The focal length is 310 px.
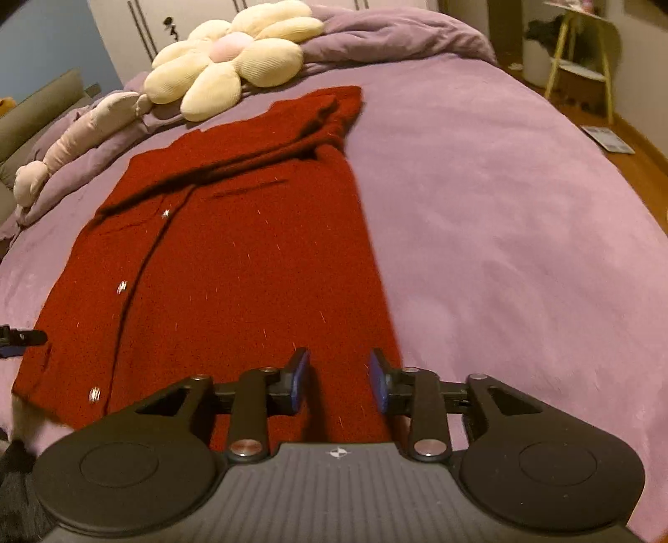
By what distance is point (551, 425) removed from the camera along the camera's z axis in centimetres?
5.3

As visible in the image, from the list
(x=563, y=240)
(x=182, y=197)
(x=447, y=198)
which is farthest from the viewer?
(x=182, y=197)

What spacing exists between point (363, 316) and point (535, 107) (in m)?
0.436

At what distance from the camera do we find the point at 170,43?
163.6 cm

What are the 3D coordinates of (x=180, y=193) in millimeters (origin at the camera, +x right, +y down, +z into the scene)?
(-203, -105, 368)

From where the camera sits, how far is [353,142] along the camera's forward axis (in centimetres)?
36.2

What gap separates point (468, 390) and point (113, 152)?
101.7 centimetres

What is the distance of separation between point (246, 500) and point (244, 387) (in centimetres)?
4.6

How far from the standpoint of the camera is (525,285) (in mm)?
178

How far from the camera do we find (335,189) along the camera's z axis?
26.5 centimetres

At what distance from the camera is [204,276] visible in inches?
9.61

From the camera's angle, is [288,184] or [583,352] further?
[288,184]

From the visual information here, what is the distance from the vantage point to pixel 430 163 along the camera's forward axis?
0.940 ft

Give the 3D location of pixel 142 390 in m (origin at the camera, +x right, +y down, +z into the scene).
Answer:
(-0.145, 0.088, 0.191)

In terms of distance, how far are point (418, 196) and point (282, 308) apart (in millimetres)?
148

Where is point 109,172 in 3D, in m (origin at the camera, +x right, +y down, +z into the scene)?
(-0.608, -0.273, 0.656)

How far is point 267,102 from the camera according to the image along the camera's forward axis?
603 millimetres

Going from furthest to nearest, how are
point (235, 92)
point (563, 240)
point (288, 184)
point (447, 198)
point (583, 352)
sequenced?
1. point (235, 92)
2. point (288, 184)
3. point (447, 198)
4. point (563, 240)
5. point (583, 352)

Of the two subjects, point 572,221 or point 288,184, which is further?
point 288,184

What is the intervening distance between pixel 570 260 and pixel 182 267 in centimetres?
32.0

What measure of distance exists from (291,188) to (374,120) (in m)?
0.191

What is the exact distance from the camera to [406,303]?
18.8 cm
